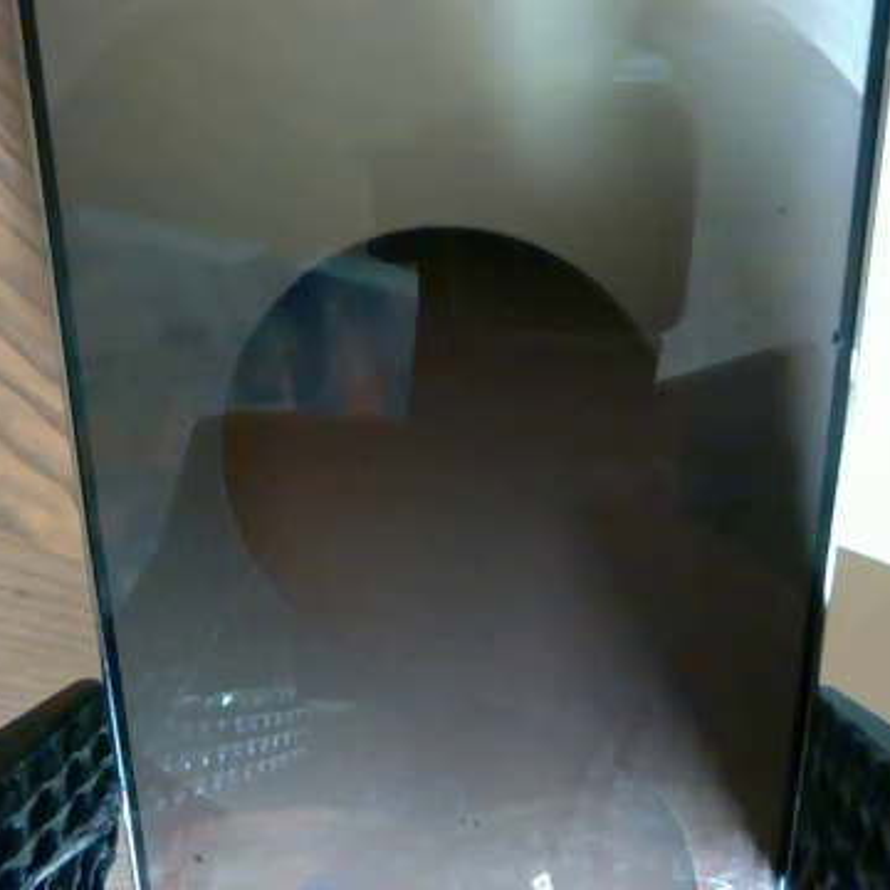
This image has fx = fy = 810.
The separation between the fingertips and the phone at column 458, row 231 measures 57 millimeters.
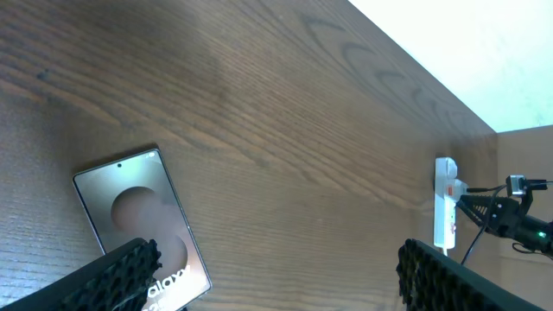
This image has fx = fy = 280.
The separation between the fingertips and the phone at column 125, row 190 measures 226 millimeters.
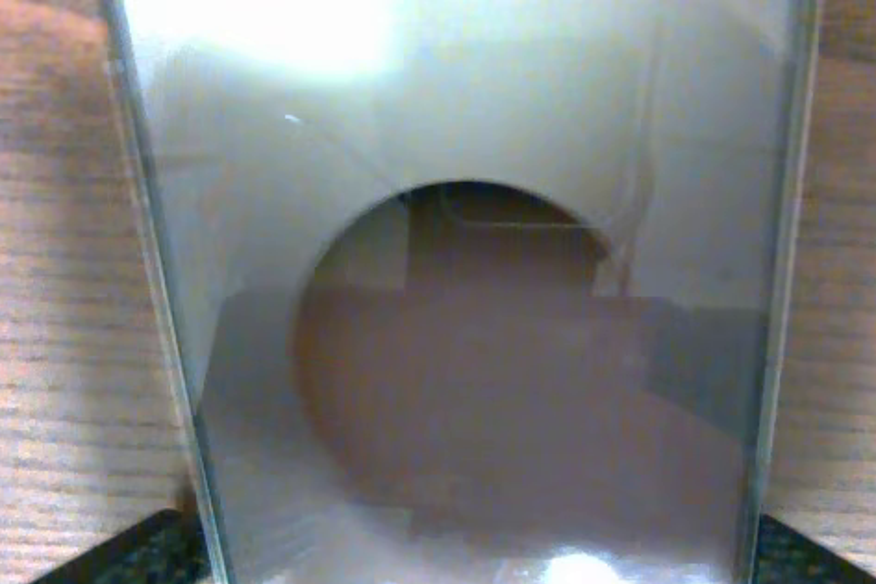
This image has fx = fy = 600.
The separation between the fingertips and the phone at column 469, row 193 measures 55 millimeters.
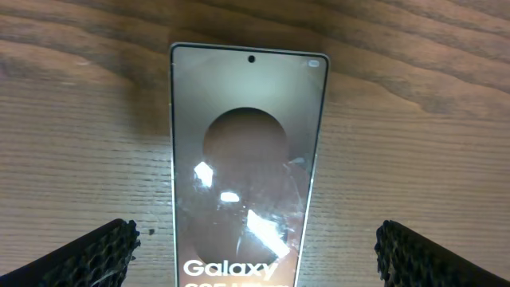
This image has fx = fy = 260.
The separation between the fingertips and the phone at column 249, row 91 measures 72 millimeters.
